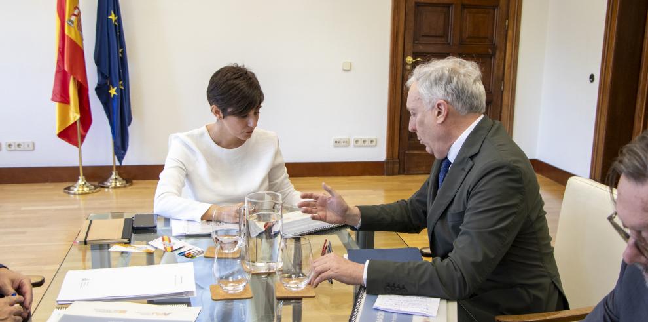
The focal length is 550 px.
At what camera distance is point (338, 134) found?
17.5 feet

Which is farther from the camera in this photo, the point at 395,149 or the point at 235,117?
the point at 395,149

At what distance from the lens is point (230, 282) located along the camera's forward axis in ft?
4.42

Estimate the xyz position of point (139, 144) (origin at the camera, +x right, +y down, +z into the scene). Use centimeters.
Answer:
(-169, -15, 503)

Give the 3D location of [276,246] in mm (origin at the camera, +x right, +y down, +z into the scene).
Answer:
(-130, 236, 1512)

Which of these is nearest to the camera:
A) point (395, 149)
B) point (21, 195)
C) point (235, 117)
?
point (235, 117)

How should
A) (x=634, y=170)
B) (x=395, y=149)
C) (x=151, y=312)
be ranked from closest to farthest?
(x=634, y=170)
(x=151, y=312)
(x=395, y=149)

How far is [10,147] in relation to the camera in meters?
4.82

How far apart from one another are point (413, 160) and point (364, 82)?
0.93 metres

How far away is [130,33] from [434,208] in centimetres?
397

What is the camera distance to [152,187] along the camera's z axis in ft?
15.8

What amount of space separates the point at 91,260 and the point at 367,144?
4.03m

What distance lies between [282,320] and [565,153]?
4539mm

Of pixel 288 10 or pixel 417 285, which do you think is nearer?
pixel 417 285

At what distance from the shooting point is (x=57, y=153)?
493 cm

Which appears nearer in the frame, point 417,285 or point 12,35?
point 417,285

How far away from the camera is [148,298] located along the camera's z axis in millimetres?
1311

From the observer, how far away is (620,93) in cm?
444

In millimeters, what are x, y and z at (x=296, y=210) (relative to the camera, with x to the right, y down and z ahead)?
(-103, 188, 2078)

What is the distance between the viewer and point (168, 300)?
1317 mm

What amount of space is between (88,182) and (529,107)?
14.0 feet

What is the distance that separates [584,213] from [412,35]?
12.4ft

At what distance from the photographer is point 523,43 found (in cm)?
538
